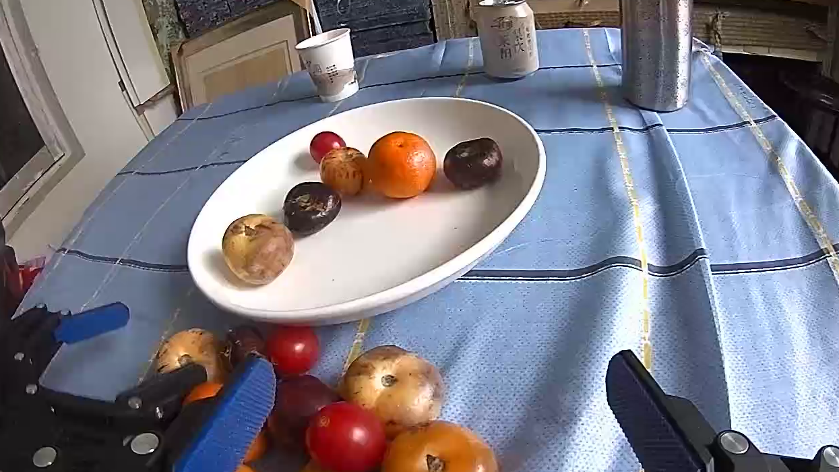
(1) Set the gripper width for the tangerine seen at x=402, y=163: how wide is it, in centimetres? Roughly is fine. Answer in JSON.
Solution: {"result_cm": 5}
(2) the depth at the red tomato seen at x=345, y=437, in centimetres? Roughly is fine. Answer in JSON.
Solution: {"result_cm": 14}
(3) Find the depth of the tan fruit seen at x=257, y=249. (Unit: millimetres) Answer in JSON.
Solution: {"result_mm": 227}
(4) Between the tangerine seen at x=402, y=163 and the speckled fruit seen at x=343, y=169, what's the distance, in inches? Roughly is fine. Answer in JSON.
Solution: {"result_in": 2}
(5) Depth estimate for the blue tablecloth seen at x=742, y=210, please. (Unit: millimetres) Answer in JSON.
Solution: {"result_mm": 230}
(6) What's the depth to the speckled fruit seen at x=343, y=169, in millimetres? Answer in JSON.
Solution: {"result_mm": 294}
